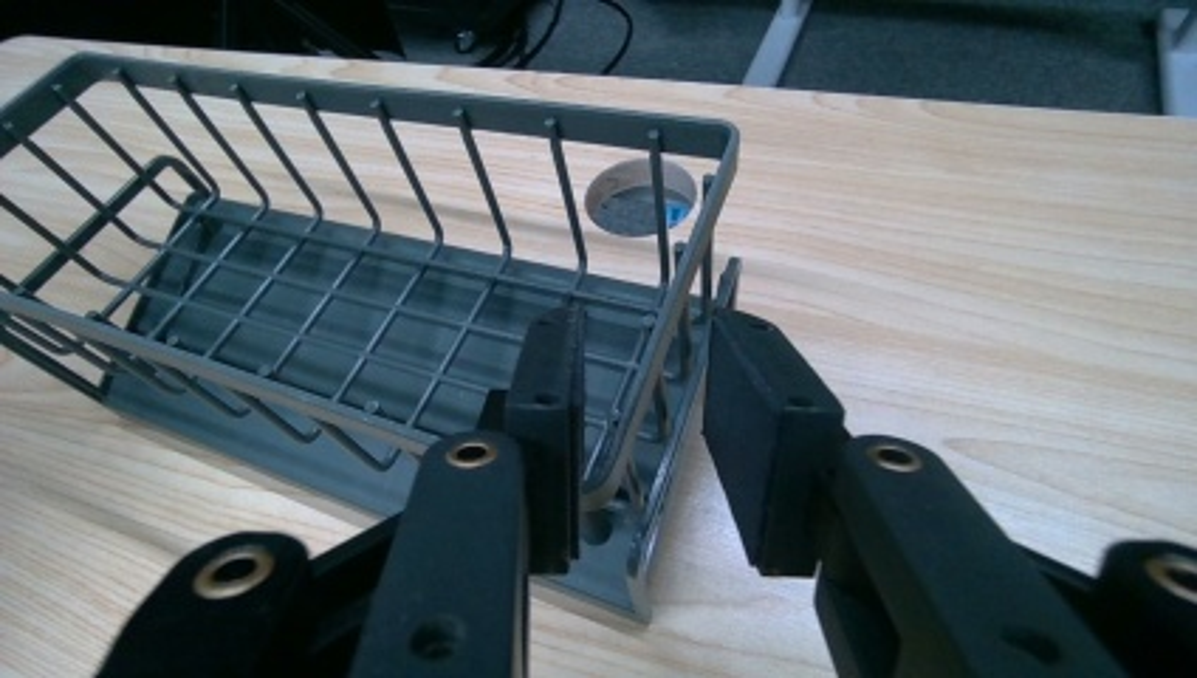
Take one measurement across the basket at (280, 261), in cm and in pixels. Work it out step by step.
True size ≈ 13.5 cm
Edges: (335, 496), (380, 89)
Apparent size = √((380 − 335)² + (496 − 89)²) = 409 px
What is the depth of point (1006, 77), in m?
1.171
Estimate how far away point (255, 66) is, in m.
0.397
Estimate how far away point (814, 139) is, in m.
0.276
